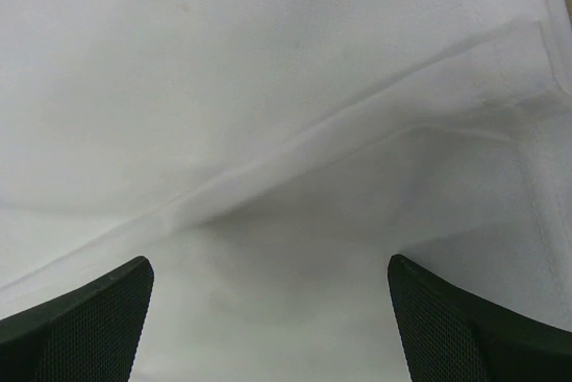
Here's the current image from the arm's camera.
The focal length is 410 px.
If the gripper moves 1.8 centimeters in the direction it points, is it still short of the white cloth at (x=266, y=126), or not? Yes
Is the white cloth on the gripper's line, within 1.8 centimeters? No
